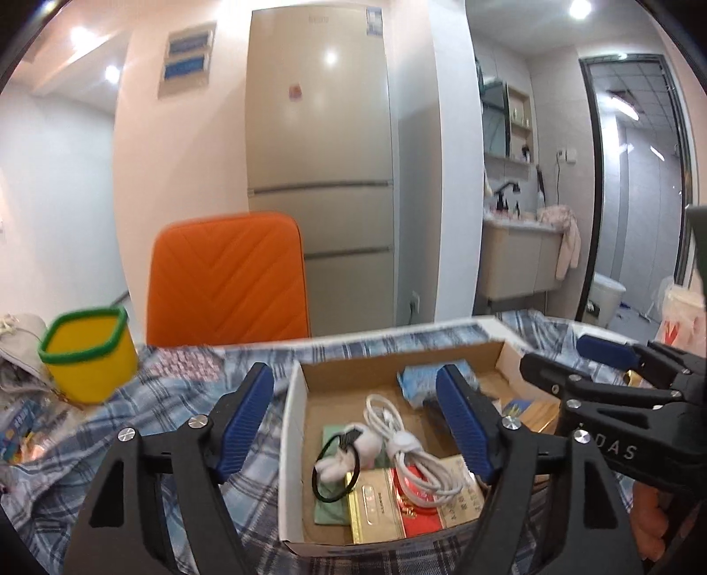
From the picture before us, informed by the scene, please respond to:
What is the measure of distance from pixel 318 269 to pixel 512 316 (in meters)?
0.69

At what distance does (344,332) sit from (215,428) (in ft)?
3.31

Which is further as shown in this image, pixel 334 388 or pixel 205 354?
pixel 205 354

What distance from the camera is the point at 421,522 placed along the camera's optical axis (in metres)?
0.12

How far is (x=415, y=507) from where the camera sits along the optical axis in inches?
4.93

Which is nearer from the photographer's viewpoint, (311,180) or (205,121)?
(311,180)

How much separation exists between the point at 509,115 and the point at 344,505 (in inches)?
83.26

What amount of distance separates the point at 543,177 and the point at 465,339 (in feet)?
6.55

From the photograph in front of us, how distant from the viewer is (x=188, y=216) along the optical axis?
1.21 m

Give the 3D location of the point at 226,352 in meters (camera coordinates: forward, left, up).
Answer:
(0.330, 0.166, -0.077)

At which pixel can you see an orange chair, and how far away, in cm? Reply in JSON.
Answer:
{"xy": [228, 279], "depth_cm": 43.3}

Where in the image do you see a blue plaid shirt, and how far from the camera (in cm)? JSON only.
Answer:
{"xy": [151, 402], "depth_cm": 19.5}

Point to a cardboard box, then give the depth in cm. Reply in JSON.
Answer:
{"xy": [290, 425], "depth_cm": 18.6}

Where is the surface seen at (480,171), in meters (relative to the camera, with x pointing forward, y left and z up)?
(1.048, -0.587, 0.564)

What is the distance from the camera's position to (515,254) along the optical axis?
4.052 feet

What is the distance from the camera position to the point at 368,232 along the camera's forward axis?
0.96m

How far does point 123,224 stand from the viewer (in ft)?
3.60

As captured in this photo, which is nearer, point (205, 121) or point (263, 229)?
point (263, 229)

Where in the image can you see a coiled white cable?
(407, 447)

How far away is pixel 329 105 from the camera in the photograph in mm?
765

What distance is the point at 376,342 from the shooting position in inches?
14.77
